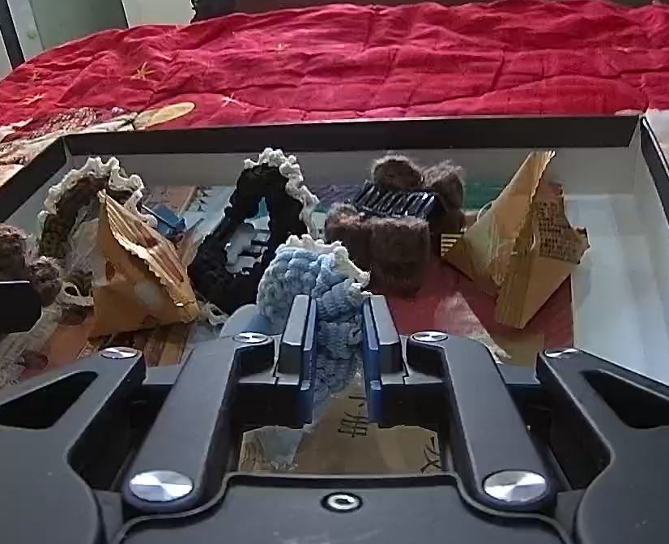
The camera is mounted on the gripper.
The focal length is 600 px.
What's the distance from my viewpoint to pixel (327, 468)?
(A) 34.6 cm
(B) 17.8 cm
B
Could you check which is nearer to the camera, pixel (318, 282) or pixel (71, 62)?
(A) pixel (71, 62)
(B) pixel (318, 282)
B
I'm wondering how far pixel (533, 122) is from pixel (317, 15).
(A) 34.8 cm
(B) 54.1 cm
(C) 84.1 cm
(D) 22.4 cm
A
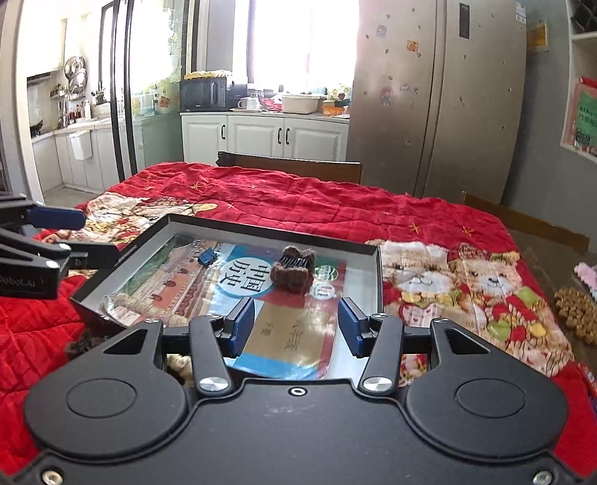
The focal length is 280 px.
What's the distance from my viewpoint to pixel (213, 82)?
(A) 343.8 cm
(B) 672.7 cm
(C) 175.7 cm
C
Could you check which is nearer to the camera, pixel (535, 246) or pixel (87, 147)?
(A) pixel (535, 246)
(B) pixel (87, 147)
A
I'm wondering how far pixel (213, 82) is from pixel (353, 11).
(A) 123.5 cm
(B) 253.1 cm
A
